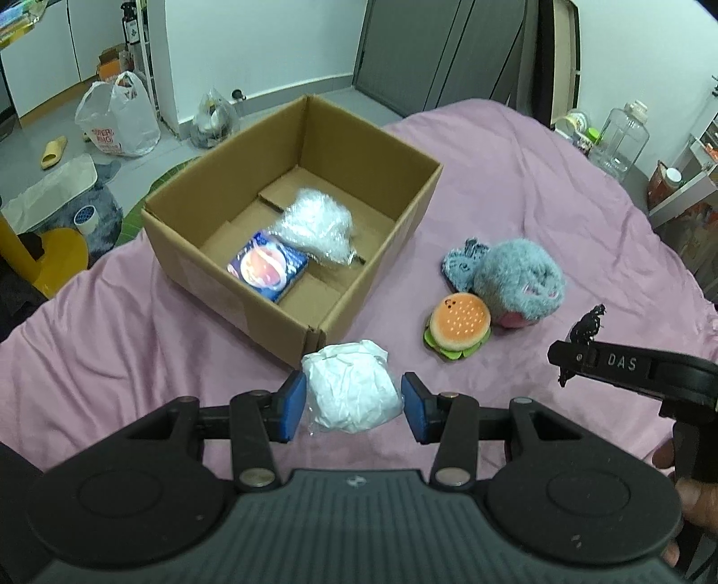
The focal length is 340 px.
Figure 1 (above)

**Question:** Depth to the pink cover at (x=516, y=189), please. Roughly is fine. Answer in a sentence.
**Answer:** It's 413 mm away.

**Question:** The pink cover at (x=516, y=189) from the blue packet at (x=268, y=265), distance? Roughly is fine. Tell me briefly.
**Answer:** Somewhere around 357 mm.

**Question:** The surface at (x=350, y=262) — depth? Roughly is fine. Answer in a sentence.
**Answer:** Its depth is about 273 mm.

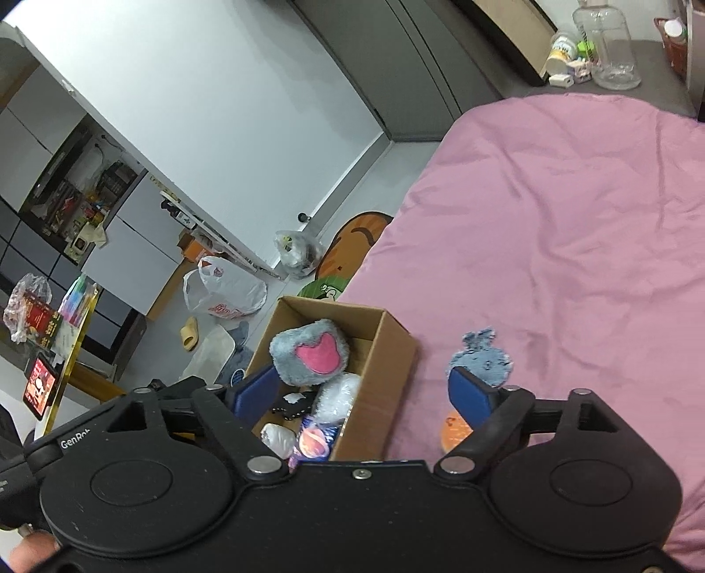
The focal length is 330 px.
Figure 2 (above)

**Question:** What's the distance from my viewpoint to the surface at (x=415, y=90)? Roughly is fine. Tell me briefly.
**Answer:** Roughly 1200 mm.

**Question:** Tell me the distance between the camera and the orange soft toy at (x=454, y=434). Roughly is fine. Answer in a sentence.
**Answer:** I'd say 270 mm.

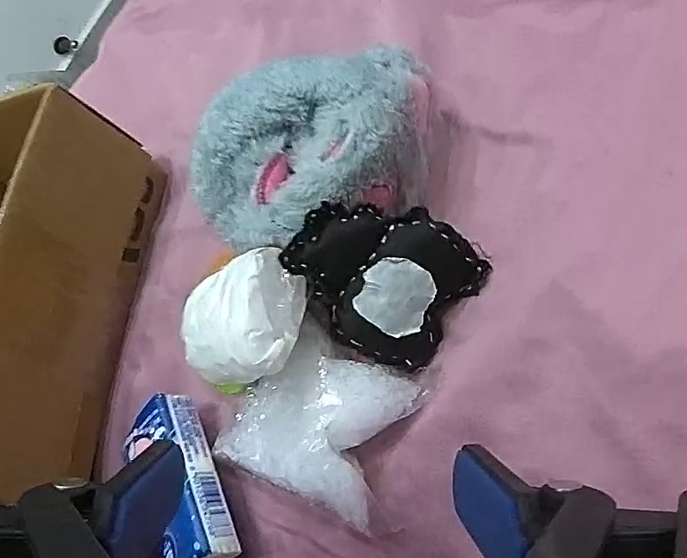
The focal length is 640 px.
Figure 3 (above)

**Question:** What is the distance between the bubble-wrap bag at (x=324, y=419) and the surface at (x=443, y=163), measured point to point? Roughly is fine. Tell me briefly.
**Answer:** roughly 112 mm

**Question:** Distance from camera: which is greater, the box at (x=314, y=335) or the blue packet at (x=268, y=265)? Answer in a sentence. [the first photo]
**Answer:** That would be the blue packet.

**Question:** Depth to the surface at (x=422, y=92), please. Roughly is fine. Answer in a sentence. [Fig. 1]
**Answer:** It's 1224 mm away.

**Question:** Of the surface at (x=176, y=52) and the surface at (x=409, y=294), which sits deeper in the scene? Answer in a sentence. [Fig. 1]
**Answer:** It's the surface at (x=176, y=52).

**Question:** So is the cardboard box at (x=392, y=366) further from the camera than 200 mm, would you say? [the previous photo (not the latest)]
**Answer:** yes

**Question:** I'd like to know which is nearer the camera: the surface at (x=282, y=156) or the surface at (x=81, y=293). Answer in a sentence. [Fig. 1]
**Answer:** It looks like the surface at (x=81, y=293) is nearer.

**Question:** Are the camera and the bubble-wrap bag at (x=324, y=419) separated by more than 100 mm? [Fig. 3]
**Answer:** yes

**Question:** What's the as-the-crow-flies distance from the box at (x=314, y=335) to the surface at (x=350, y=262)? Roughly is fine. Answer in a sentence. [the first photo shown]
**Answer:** They're about 108 mm apart.

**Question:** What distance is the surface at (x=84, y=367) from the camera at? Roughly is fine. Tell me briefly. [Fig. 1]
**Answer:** 206 mm, roughly.

